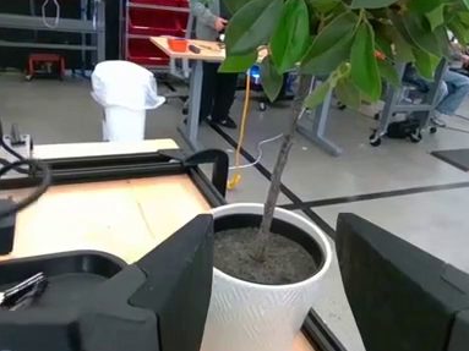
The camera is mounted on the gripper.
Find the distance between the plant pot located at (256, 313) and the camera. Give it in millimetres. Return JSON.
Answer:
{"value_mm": 320}
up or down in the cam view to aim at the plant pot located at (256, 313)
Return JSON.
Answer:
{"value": "down"}
